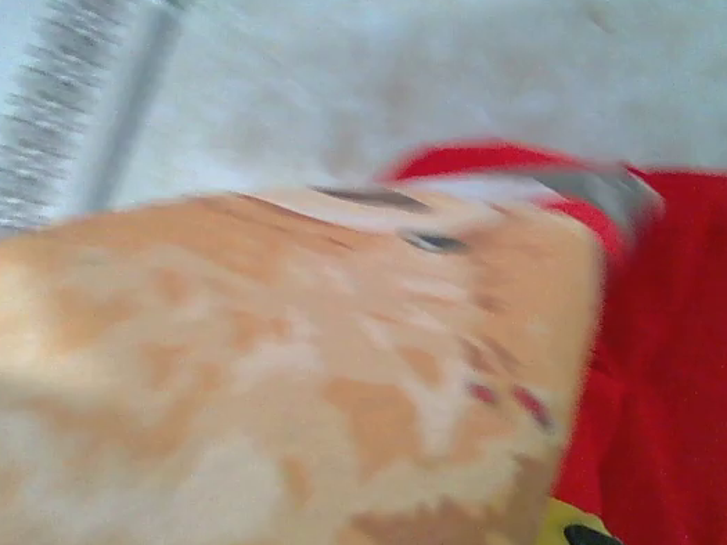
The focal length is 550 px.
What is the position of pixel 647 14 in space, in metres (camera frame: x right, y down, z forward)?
(0.146, -0.133, 0.272)

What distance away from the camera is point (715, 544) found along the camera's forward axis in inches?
7.56

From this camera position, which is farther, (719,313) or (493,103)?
(493,103)

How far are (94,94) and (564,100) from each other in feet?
1.925

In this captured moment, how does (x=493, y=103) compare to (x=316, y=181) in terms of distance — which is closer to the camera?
(x=493, y=103)

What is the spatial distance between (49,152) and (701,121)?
659mm

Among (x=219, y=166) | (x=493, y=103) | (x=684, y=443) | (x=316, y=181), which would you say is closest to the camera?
(x=684, y=443)

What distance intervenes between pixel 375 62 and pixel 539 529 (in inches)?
14.95

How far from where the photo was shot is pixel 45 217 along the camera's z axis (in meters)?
0.647

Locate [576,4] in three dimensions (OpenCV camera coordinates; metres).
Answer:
(0.120, -0.151, 0.301)

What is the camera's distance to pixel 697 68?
0.819ft

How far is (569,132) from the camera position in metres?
0.282

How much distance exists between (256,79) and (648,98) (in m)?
0.343

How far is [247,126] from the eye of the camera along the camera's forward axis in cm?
48.0

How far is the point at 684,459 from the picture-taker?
204 millimetres

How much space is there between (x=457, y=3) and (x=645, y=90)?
0.504 ft

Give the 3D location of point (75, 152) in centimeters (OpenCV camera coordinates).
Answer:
(-34.8, -14.5, 65.8)

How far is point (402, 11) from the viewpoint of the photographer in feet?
1.288

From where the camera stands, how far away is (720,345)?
0.208 m

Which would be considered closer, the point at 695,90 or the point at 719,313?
the point at 719,313

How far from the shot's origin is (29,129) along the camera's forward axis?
620 mm

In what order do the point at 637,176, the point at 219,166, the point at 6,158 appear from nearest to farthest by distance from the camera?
the point at 637,176 < the point at 219,166 < the point at 6,158

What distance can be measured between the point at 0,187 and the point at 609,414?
656mm
